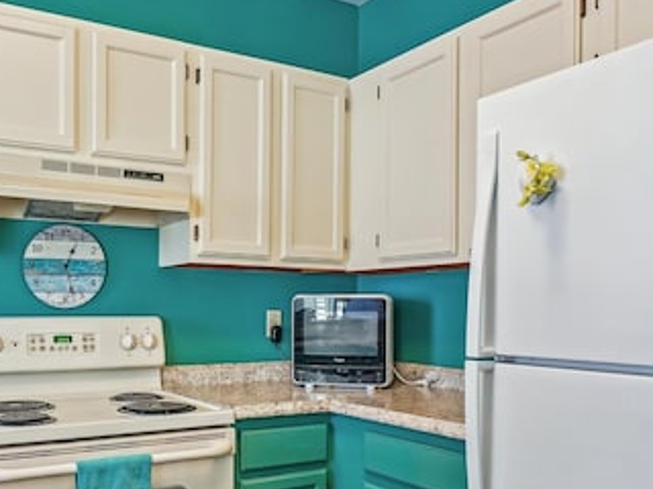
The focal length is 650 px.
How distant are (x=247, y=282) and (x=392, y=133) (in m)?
0.83

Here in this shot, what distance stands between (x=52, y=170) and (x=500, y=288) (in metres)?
1.36

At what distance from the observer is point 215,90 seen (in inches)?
93.1

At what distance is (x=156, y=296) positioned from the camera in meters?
2.46

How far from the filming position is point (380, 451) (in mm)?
1998

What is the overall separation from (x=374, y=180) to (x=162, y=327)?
999 millimetres

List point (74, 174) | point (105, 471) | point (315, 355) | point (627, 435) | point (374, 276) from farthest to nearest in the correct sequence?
point (374, 276) > point (315, 355) > point (74, 174) > point (105, 471) > point (627, 435)

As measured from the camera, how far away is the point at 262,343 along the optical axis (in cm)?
274

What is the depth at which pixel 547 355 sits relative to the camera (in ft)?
4.41

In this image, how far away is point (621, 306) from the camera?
124 centimetres

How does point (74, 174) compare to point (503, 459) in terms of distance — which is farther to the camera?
point (74, 174)

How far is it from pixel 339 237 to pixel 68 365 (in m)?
1.17

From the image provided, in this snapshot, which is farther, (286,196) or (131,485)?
(286,196)

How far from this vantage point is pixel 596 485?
1.26 metres

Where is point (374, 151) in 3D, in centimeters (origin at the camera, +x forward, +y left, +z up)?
(261, -17, 35)

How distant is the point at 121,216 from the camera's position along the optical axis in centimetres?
234

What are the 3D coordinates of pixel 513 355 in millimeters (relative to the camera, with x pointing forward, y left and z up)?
(1404, -378, -234)

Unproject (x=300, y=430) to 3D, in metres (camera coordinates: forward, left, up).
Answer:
(2.12, 0.09, -0.62)

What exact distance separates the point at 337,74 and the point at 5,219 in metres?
1.65

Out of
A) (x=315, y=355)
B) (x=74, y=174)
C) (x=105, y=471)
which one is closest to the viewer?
(x=105, y=471)

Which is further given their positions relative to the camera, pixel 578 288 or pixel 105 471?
pixel 105 471

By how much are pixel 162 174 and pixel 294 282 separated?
893 millimetres

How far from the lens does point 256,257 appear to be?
2419mm
